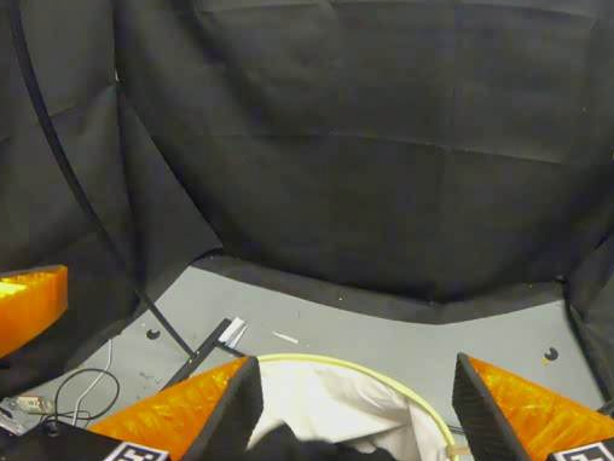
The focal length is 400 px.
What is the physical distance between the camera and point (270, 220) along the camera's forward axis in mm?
1011

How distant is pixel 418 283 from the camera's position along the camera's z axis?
1.029 meters

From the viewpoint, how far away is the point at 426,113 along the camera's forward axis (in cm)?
76.1

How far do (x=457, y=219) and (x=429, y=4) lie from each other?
56.8cm

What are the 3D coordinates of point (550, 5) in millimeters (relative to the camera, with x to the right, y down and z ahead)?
(480, -518, 542)

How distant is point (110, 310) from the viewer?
1235 mm

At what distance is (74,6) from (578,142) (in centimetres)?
128.6

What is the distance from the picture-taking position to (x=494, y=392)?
0.371 ft

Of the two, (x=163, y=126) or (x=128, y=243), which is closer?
(x=163, y=126)

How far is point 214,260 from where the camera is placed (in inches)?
47.16

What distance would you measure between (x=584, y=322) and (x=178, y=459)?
1246 mm

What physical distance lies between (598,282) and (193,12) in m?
1.364

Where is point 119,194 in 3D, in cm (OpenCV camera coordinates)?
(-54.5, -10.7, 101.9)

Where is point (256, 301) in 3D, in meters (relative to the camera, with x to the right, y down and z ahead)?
(-0.148, 0.234, 1.101)

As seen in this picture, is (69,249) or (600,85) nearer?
(600,85)

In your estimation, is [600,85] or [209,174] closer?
[600,85]

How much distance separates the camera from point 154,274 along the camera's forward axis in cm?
118.9

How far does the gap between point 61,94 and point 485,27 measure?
3.310 feet

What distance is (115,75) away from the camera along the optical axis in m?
0.882

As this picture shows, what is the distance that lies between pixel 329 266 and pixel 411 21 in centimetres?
73.2

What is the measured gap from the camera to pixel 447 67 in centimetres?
69.6
